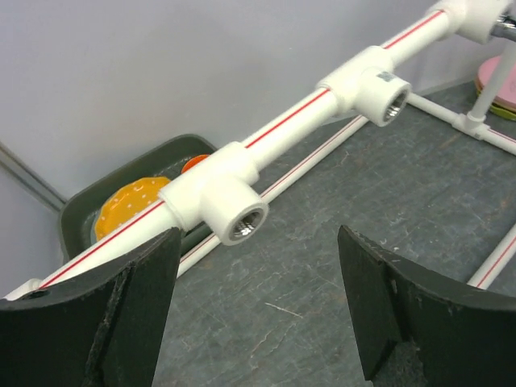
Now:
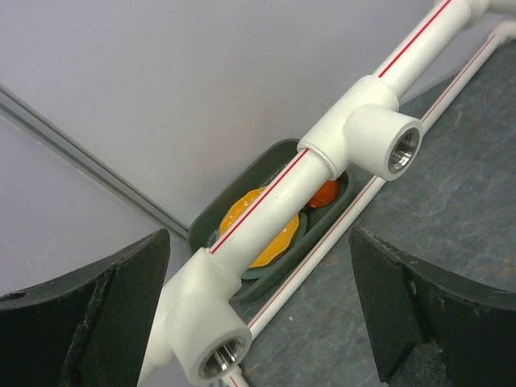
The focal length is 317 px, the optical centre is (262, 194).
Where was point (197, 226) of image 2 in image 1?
[77, 201]
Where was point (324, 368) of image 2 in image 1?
[174, 367]
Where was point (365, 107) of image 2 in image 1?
[224, 176]
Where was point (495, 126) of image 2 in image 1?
[369, 173]
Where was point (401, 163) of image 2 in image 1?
[242, 232]
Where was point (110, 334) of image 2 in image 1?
on the gripper
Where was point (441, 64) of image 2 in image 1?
hidden
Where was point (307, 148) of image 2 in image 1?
[163, 201]
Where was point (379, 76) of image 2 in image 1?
[246, 146]
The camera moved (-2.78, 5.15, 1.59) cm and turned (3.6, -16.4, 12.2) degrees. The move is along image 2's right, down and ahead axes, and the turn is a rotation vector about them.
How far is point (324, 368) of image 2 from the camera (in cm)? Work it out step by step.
Match in image 1: (174, 367)
Lens distortion: small
With the camera's turn undone = (174, 367) rotated by (-3.6, 16.4, -12.2) degrees = (306, 395)
Shift in y = 395 - 368 = 27 px
Pixels from centre = 395 - 194 = 201 px
Depth = (focal length · move down - pixels from centre · move ahead) / shift = (317 · 5.15 - 201 · 1.59) / 27 = (1632.55 - 319.59) / 27 = 1312.96 / 27 = 48.6 cm
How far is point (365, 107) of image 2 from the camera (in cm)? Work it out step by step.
Match in image 1: (224, 176)
Lens distortion: small
With the camera's turn undone = (224, 176) rotated by (-3.6, 16.4, -12.2) degrees = (314, 195)
Shift in y = 195 - 107 = 88 px
Pixels from centre = 195 - 194 = 1 px
Depth = (focal length · move down - pixels from centre · move ahead) / shift = (317 · 5.15 - 1 · 1.59) / 88 = (1632.55 - 1.59) / 88 = 1630.96 / 88 = 18.5 cm
